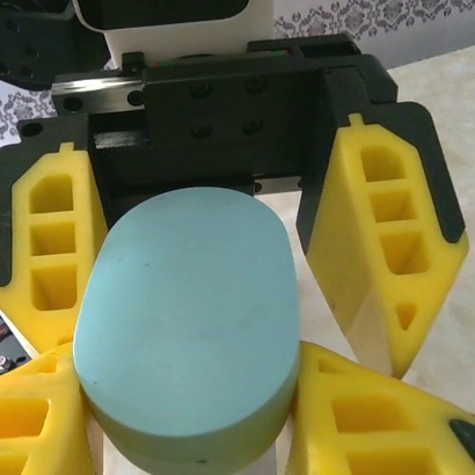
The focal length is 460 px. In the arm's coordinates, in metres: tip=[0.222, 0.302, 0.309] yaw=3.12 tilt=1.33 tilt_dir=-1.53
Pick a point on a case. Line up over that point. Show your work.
Case: at (189, 313)
Going straight down, the gripper lands at: (179, 374)
Offset right in the image ≈ 0.006 m
Offset up in the image ≈ -0.001 m
Image right, in the arm's axes = (cos(yaw), sin(yaw)) = (cos(3.12), sin(3.12)) = (-1.000, 0.022)
Image up, in the arm's axes = (-sin(yaw), cos(yaw)) = (-0.022, -1.000)
Move = offset right × image right + offset up × image up = 0.006 × (-1.000, 0.022) + (-0.001) × (-0.022, -1.000) = (-0.006, 0.001) m
Goal = tip + move = (0.222, 0.302) + (-0.006, 0.001) = (0.216, 0.303) m
Length of the move = √((-0.006)² + 0.001²) = 0.006 m
Lined up before moving (within 0.02 m)? 0.006 < 0.02, so yes
